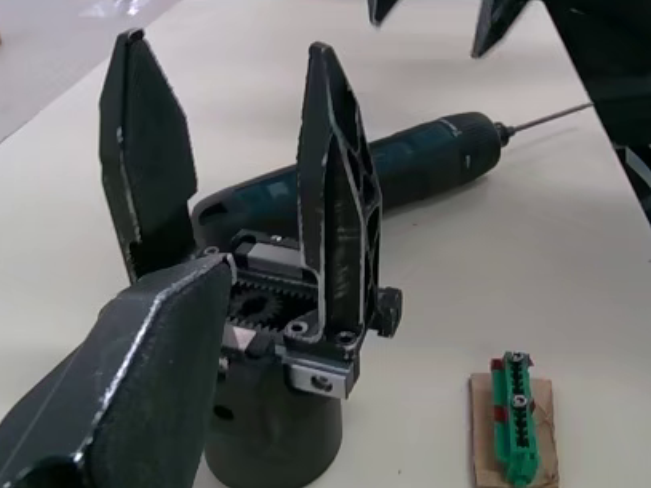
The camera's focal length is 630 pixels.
(1) At what distance from the camera does the spot at (383, 309) appear?
Solution: 18.3cm.
(2) Is the distance from the camera to the spot at (370, 429) greater than the distance to the spot at (138, 423)? (yes/no)
Solution: Yes.
(3) The spot at (272, 453) — depth?
Solution: 18.6cm.
